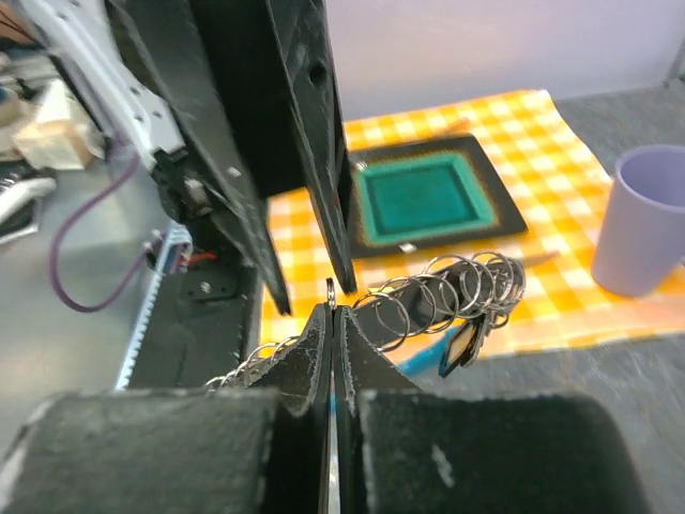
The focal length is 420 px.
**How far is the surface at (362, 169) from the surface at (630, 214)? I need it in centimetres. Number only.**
33.9

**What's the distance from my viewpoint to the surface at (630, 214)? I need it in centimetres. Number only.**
34.5

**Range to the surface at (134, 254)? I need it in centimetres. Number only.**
56.4

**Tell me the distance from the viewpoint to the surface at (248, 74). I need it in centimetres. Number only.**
16.5

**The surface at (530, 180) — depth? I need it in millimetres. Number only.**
547

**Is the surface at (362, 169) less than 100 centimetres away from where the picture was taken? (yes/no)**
Yes

